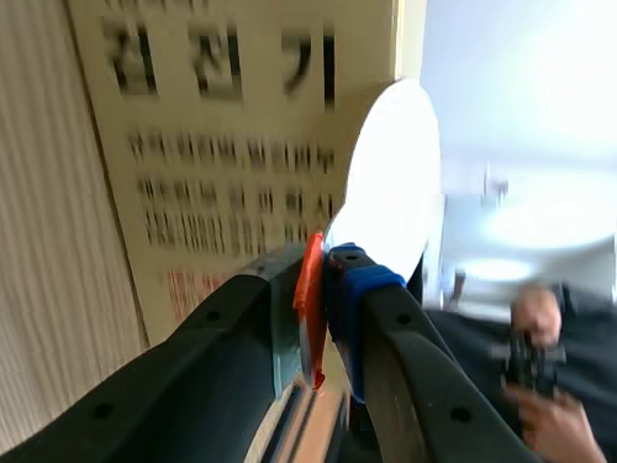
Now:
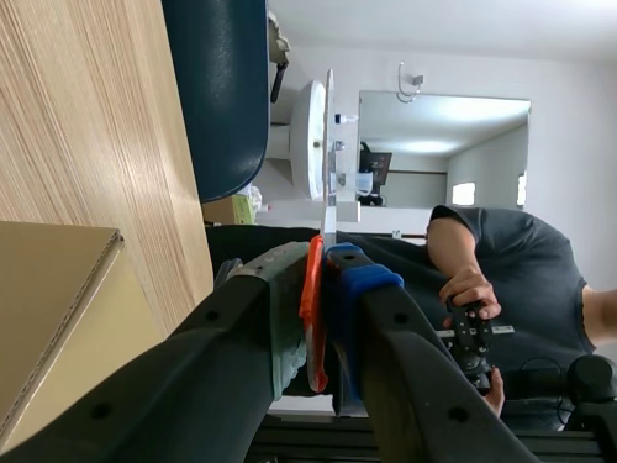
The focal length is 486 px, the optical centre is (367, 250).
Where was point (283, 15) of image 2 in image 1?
hidden
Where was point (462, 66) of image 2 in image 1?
[545, 190]
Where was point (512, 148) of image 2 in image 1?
[597, 272]
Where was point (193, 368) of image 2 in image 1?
on the gripper
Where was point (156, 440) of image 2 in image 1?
on the gripper
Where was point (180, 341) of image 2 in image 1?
on the gripper
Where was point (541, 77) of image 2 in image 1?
out of view
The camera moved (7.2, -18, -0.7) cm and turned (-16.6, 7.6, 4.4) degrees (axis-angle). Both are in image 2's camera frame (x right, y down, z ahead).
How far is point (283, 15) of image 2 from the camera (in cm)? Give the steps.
Match in image 1: hidden, so can't triangulate
Estimated depth ~ 231.3 cm
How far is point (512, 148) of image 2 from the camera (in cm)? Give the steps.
Match in image 1: (597, 272)
Lens distortion: small
With the camera's turn undone = (597, 272) rotated by (16.6, -7.6, -4.4) degrees = (524, 116)
Shift in y = 116 - 148 = -32 px
Pixels from centre = 116 - 250 = -134 px
Depth = (focal length * move down - pixels from centre * move ahead) / shift = (486 * (-18) - (-134) * (-0.7)) / (-32) = (-8748 - 93.8) / (-32) = -8841.8 / (-32) = 276.3 cm
